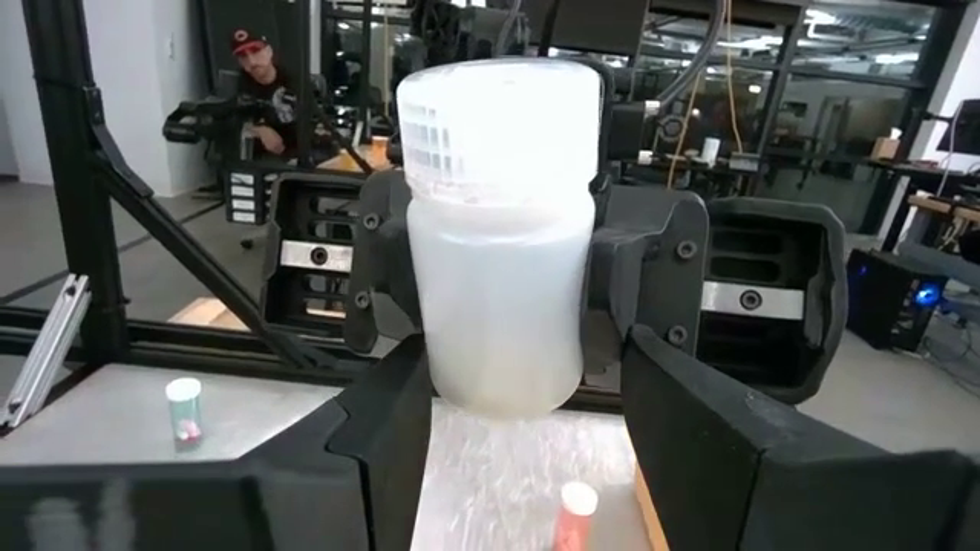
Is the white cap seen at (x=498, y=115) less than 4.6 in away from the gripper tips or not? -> yes
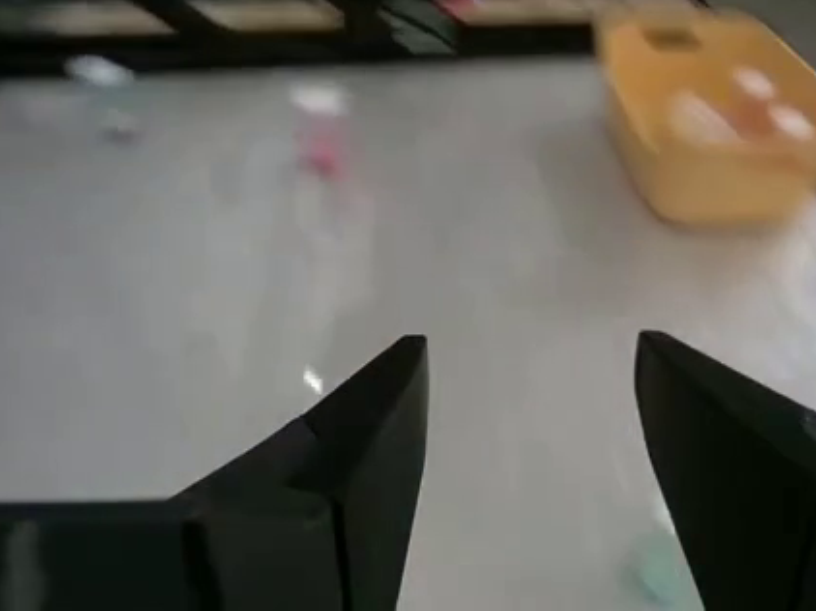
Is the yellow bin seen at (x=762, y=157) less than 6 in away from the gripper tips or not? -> no
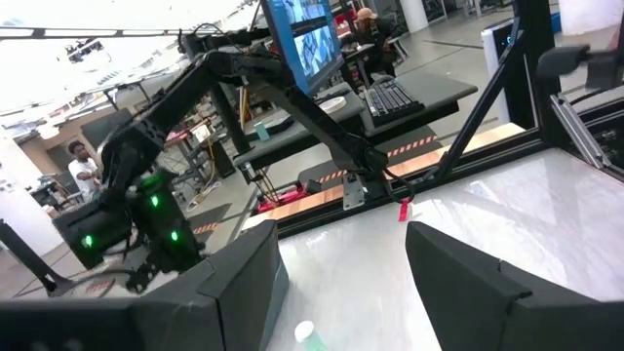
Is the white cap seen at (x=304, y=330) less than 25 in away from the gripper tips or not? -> yes
